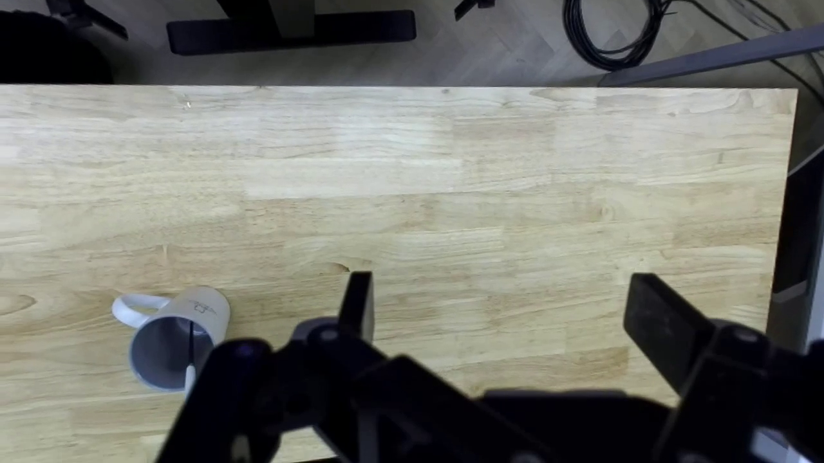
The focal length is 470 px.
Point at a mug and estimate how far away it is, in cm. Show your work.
Pixel: (198, 306)
Edge pixels: (169, 298), (179, 390)
Apparent span = sqrt((179 - 169)^2 + (390 - 298)^2) = 93 px
Actual span ≈ 9.8 cm
Depth = focal length * actual span / apparent span = 470 * 9.8 / 93 = 49.5 cm
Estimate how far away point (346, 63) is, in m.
1.284
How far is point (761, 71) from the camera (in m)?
1.535
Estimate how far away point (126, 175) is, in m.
0.558
